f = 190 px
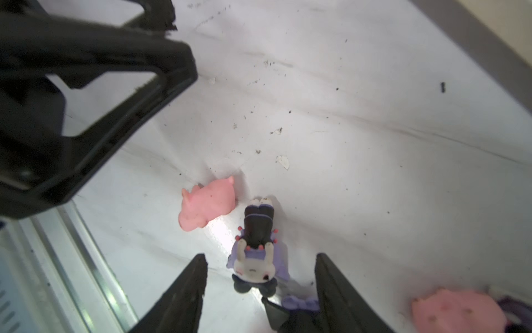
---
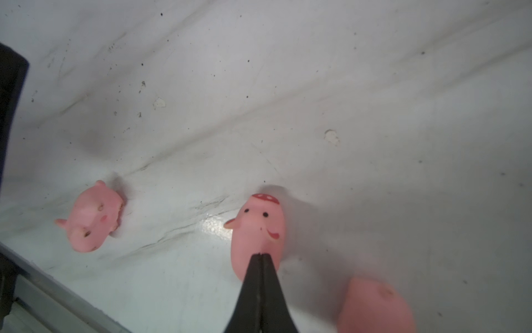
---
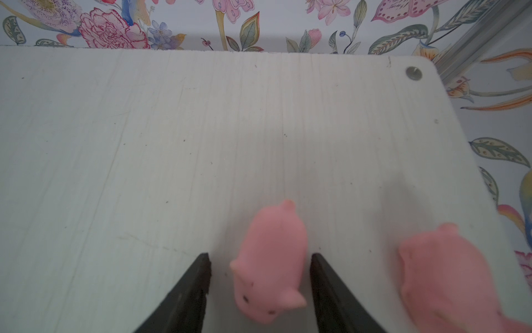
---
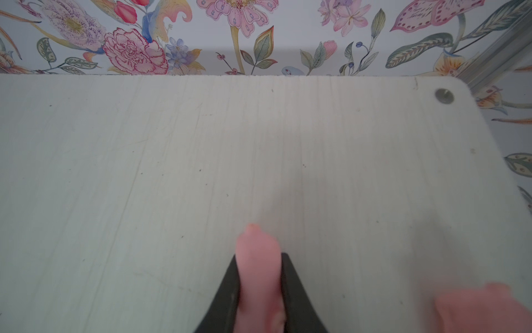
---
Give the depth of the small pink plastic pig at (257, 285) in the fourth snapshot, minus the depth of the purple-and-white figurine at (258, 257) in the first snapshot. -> -4.6 centimetres
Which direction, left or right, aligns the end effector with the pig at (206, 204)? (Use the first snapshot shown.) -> left
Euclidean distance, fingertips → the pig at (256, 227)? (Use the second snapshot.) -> roughly 1.6 centimetres
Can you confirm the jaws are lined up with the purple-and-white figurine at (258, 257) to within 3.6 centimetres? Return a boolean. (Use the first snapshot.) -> true
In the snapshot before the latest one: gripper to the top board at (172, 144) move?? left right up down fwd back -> 5.7 centimetres to the left / 3.8 centimetres up / 5.5 centimetres forward
